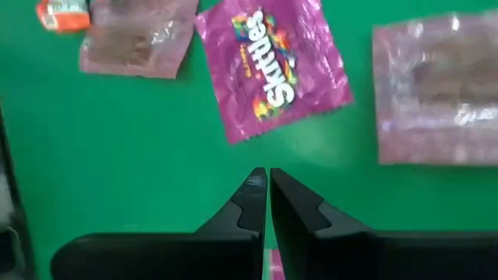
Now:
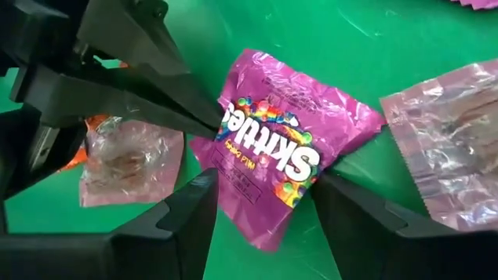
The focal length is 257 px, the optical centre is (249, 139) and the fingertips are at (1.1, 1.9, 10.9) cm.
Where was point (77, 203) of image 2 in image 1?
[77, 67]
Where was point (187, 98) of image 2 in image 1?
out of view
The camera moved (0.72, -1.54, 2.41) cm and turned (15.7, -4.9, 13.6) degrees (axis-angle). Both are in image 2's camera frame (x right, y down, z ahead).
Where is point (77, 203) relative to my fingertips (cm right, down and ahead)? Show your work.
Same point in image 1: (77, 67)
Lens distortion: small
With the camera's turn undone = (77, 67) rotated by (-15.7, 4.9, -13.6) degrees = (106, 177)
Disparity in x = 106 - 77 = 29 px
Pixels from centre = 106 - 249 = -143 px
Depth = (focal length · move right - pixels from centre · move ahead) / disparity = (257 · 0.72 - (-143) · 2.41) / 29 = (185.04 - (-344.63)) / 29 = 529.67 / 29 = 18.3 cm
Right of the camera ≈ -12.4 cm
Down from the camera ≈ 4.6 cm
From the fingertips = (right, down, depth) - fingertips = (-12.4, 4.6, 18.3) - (1.1, 1.9, 10.9) = (-13.5, 2.7, 7.4) cm
Between the fingers? no
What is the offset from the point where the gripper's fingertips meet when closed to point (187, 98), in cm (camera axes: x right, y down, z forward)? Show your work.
Same point in image 1: out of view, so can't triangulate
Estimated depth ≈ 13.2 cm
Right of the camera = (x - centre x) · depth / focal length = (187 - 249) · 13.2 / 257 = -3.2 cm
Down from the camera = (y - centre y) · depth / focal length = (98 - 139) · 13.2 / 257 = -2.1 cm
From the fingertips = (right, down, depth) - fingertips = (-3.2, -2.1, 13.2) - (1.1, 1.9, 10.9) = (-4.3, -4.0, 2.3) cm
Between the fingers? no
